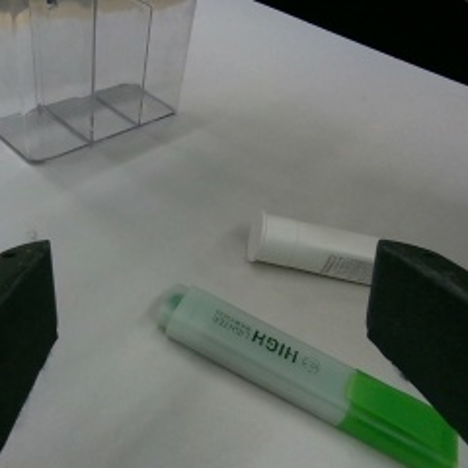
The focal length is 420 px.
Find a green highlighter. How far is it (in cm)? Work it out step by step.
Position in the image: (311, 375)
Opposite edges: (298, 406), (326, 355)
Apparent span = sqrt((326 - 298)^2 + (406 - 355)^2) = 58 px
Real span: about 2.3 cm
Distance = focal length * real span / apparent span = 420 * 2.3 / 58 = 16.7 cm
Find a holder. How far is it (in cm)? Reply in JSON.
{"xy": [88, 67], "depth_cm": 23.7}
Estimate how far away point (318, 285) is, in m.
0.22
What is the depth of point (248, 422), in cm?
15.9
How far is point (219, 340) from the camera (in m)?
0.17
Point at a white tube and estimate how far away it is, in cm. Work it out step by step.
Position in the image: (311, 252)
Opposite edges: (307, 269), (317, 225)
Apparent span = sqrt((317 - 307)^2 + (269 - 225)^2) = 45 px
Real span: about 2.3 cm
Distance = focal length * real span / apparent span = 420 * 2.3 / 45 = 21.5 cm
